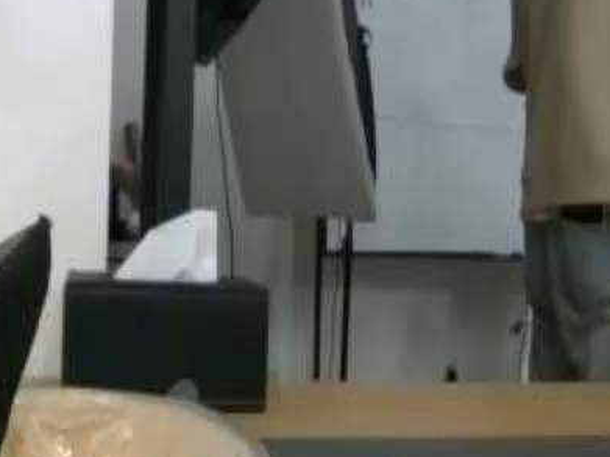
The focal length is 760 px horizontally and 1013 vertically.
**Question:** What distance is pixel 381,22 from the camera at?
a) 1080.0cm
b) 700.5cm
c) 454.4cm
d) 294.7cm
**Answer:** d)

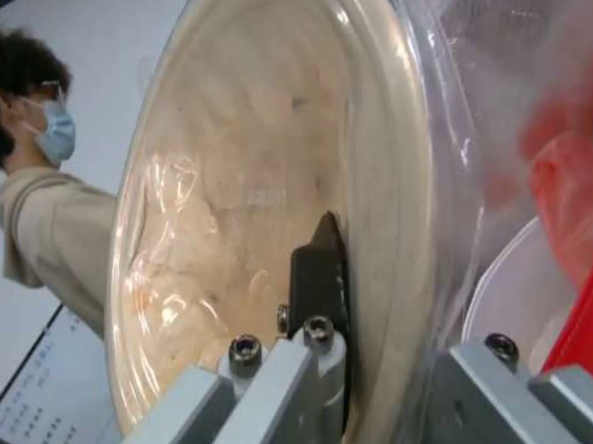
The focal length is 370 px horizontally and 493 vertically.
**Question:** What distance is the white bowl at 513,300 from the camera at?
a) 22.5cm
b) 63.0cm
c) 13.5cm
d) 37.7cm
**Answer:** d)

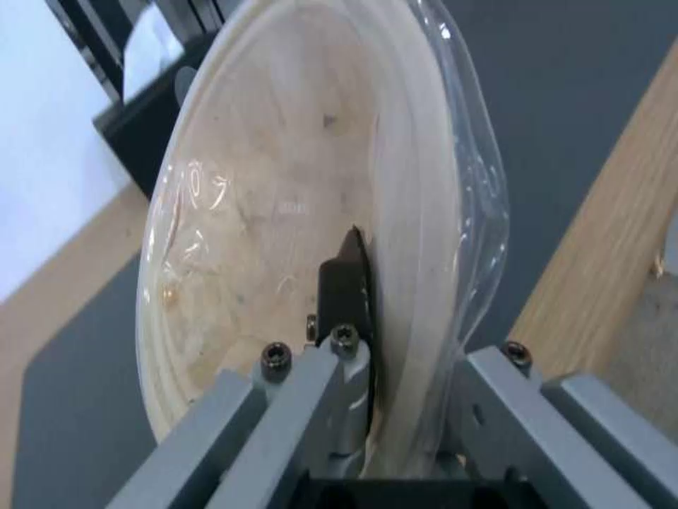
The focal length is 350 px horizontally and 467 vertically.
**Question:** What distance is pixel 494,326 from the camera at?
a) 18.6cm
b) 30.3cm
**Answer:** a)

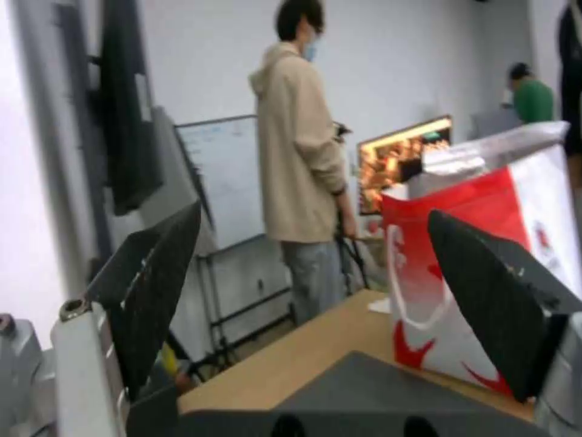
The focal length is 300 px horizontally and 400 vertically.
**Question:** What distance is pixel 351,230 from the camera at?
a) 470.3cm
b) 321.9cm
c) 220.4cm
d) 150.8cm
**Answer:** d)

